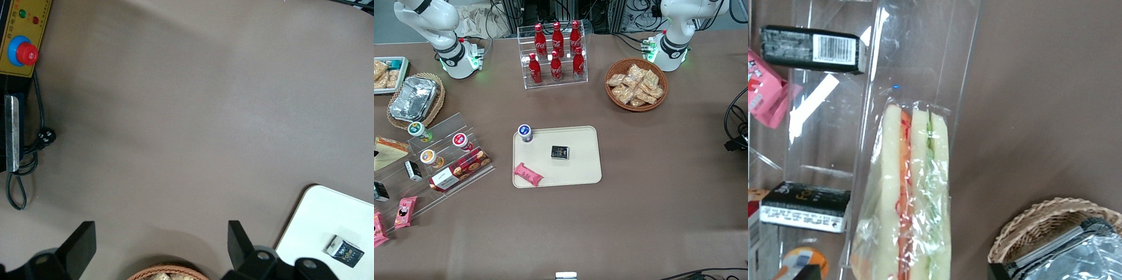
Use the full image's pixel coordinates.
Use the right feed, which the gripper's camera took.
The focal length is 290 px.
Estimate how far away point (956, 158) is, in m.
0.397
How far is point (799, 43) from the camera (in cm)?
21.9
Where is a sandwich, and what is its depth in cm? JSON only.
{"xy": [907, 234], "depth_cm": 17.5}
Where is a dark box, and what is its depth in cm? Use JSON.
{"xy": [806, 207], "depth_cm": 25.9}
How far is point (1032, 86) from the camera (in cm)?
37.4
